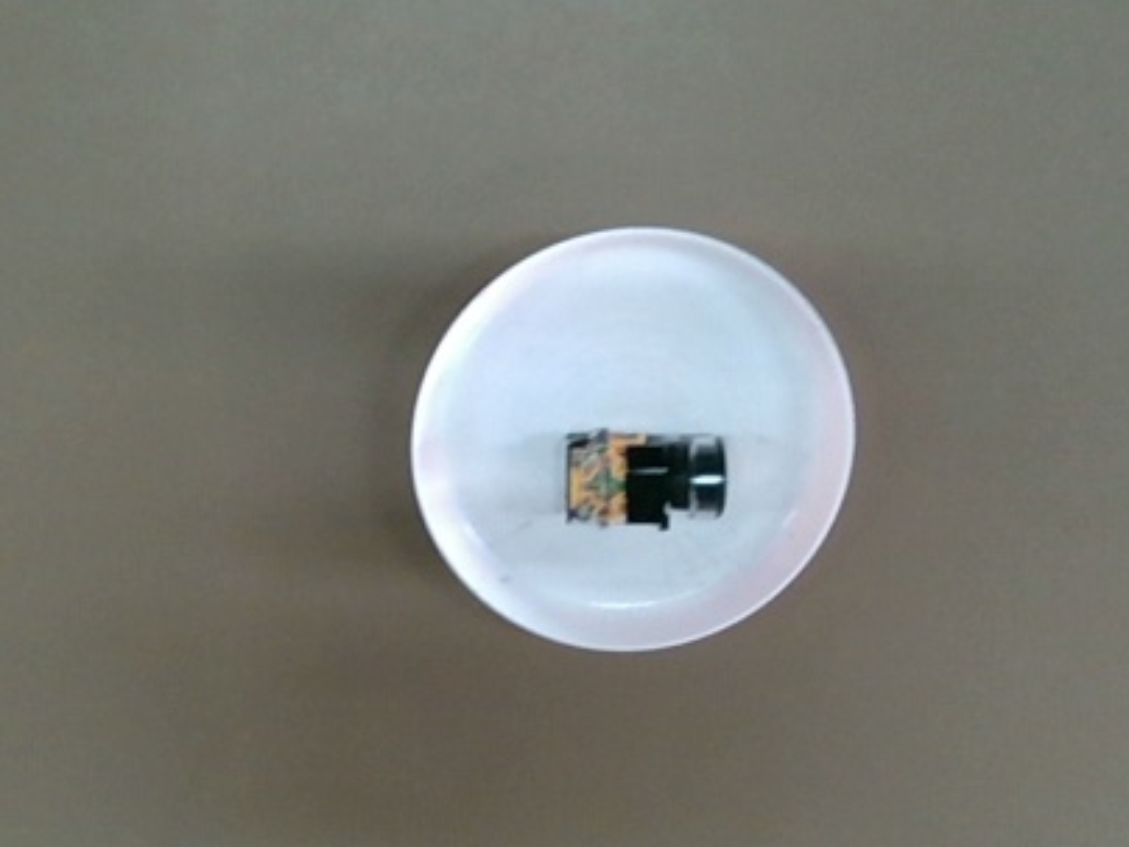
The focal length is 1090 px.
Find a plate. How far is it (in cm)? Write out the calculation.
Location: (627, 328)
Opposite edges: (412, 438), (853, 438)
Size in the image = 853 - 412 = 441 px
Real size ≈ 18.6 cm
Distance from the camera = focal length · real size / size in the image = 1090 · 18.6 / 441 = 46.0 cm
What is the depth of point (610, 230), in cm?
42.4
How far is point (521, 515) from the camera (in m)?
0.482
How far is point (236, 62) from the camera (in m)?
0.426
